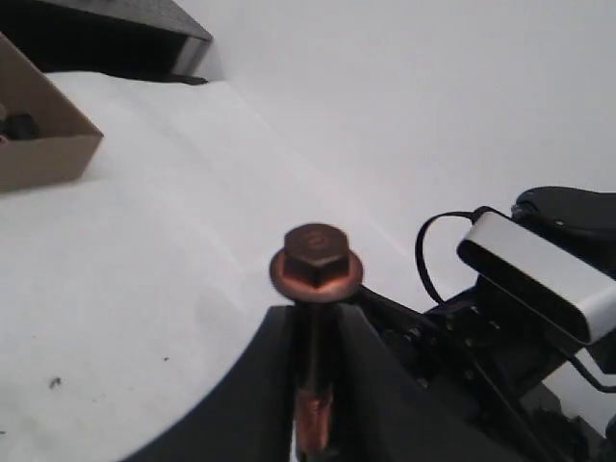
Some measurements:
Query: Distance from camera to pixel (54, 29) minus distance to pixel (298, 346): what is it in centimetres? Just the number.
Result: 45.1
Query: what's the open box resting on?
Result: It's sitting on the white surface.
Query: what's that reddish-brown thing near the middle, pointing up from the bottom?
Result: It's a bolt with a hex head and a flange.
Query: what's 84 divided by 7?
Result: 12
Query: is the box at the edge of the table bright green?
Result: No, it's brown.
